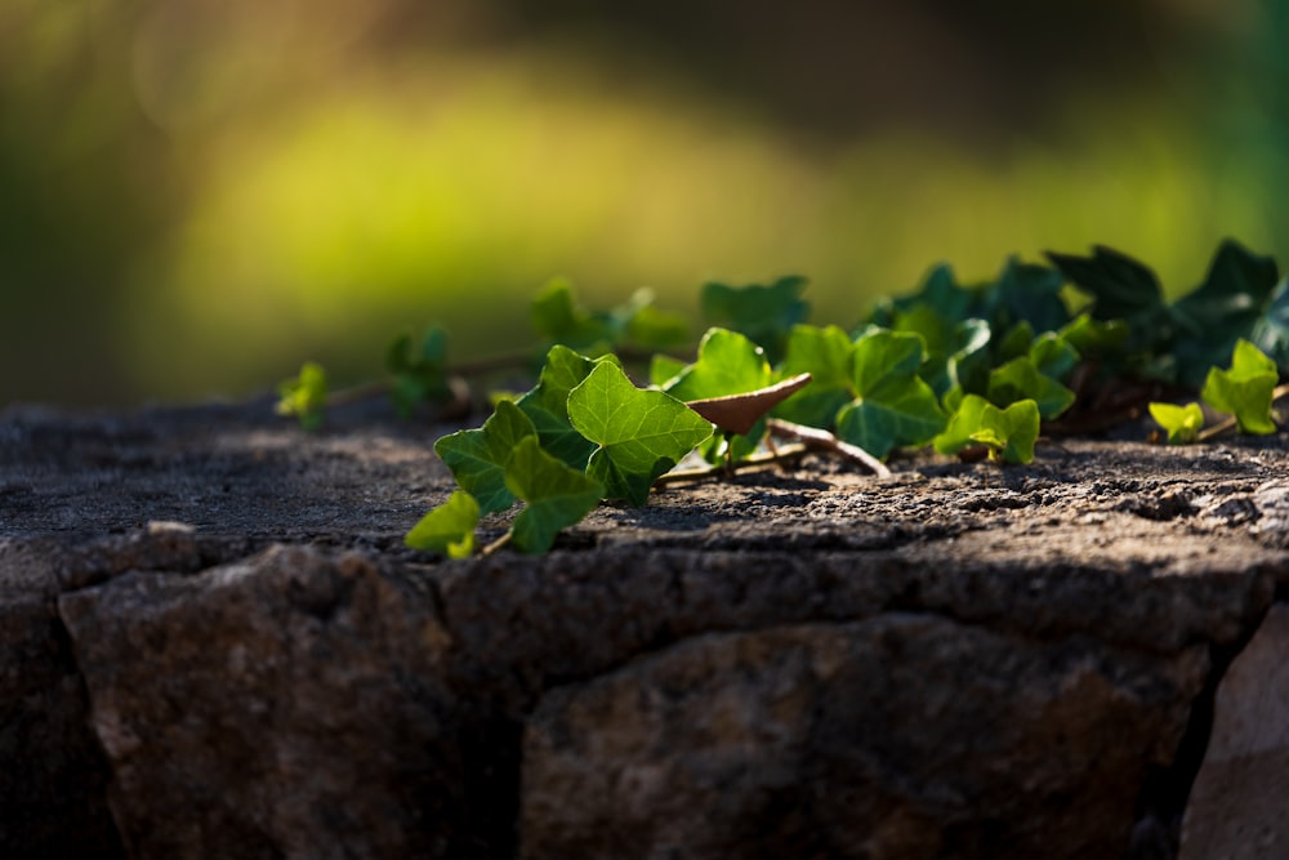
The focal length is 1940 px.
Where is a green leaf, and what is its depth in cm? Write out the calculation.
Pixel: (632, 431)
Opposite edges: (580, 384), (670, 467)
Size in the image = sqrt((670 - 580)**2 + (467 - 384)**2) = 122 px
Physical size ~ 3.1 cm
Depth = focal length * physical size / size in the image = 1940 * 3.1 / 122 = 49.3 cm
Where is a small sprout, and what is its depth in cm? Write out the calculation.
Pixel: (1244, 388)
Opposite edges: (1238, 342), (1253, 433)
Size in the image = sqrt((1253 - 1238)**2 + (433 - 342)**2) = 92 px
Physical size ~ 2.7 cm
Depth = focal length * physical size / size in the image = 1940 * 2.7 / 92 = 56.9 cm
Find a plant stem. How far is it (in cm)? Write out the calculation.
Pixel: (828, 444)
Opposite edges: (767, 420), (890, 469)
Size in the image = sqrt((890 - 767)**2 + (469 - 420)**2) = 132 px
Physical size ~ 3.8 cm
Depth = focal length * physical size / size in the image = 1940 * 3.8 / 132 = 55.8 cm
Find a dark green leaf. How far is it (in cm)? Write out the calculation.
Pixel: (1222, 310)
Opposite edges: (1181, 382), (1254, 257)
Size in the image = sqrt((1254 - 1181)**2 + (382 - 257)**2) = 145 px
Physical size ~ 4.8 cm
Depth = focal length * physical size / size in the image = 1940 * 4.8 / 145 = 64.2 cm
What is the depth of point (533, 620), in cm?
43.5
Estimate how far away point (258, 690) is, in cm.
43.9
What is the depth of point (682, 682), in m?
0.430
